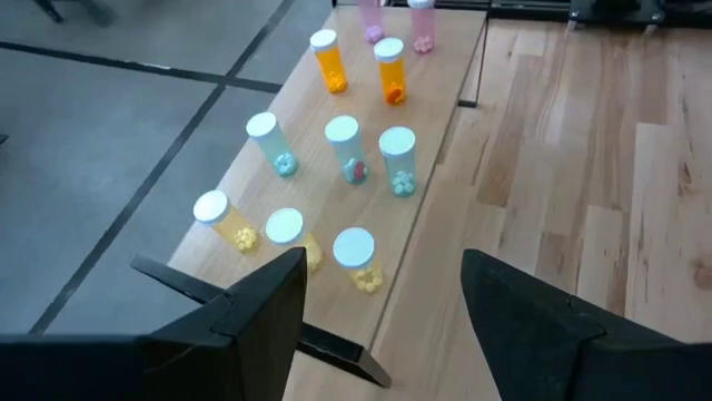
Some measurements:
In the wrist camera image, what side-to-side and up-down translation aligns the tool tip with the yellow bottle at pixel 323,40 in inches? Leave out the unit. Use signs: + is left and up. [1.8, 3.3]
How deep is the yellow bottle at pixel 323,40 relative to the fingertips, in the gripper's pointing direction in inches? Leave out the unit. 11.2
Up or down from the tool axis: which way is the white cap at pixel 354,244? down
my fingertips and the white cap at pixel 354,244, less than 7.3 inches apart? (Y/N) Y
